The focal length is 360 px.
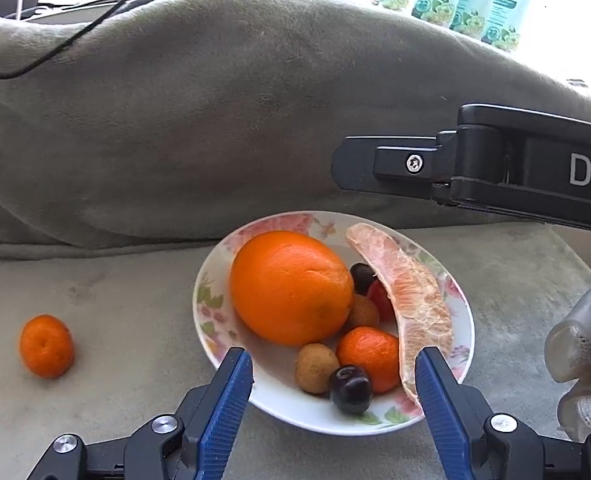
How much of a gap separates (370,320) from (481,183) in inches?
6.34

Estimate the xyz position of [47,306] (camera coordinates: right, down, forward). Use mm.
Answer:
(-180, 44, 209)

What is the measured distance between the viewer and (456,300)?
0.226 m

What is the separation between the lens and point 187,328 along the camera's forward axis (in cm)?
21.9

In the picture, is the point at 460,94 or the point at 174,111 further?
the point at 460,94

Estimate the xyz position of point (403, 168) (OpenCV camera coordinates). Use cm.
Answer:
(3.0, -2.1, 9.7)

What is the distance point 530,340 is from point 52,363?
1.118ft

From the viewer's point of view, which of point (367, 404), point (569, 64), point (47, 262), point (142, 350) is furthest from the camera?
point (569, 64)

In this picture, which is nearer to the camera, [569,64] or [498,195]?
[498,195]

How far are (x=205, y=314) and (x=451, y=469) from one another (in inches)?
6.22

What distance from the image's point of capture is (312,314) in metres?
0.178

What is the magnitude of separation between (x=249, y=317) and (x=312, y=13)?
19.1cm

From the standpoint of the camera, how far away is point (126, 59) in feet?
0.560

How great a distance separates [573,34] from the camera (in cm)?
91.7

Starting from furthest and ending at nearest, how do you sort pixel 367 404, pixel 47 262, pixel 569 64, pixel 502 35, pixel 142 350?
pixel 569 64 > pixel 502 35 > pixel 47 262 > pixel 142 350 > pixel 367 404

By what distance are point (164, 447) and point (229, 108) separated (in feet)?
0.633

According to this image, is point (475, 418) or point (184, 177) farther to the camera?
point (184, 177)

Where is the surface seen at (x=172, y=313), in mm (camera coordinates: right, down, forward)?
(-83, 48, 225)

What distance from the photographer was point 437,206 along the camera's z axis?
339 millimetres

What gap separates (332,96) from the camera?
0.233 m

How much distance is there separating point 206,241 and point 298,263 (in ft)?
0.422

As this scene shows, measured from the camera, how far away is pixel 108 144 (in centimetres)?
20.6

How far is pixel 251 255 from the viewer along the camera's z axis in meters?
0.195
